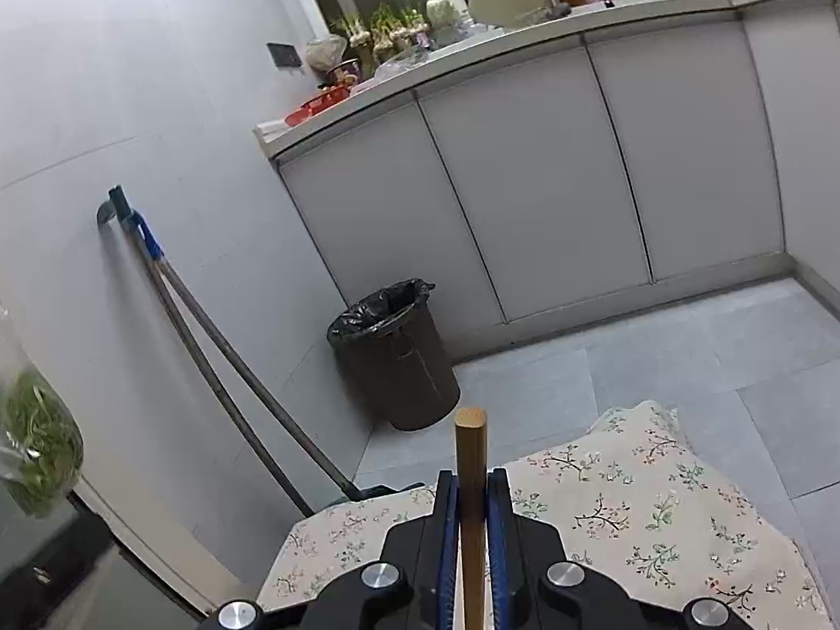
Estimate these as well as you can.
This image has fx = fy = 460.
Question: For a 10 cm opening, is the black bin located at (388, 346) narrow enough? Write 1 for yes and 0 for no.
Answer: 0

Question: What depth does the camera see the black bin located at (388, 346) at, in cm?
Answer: 101.4 cm.

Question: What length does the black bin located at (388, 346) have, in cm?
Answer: 36.9 cm.

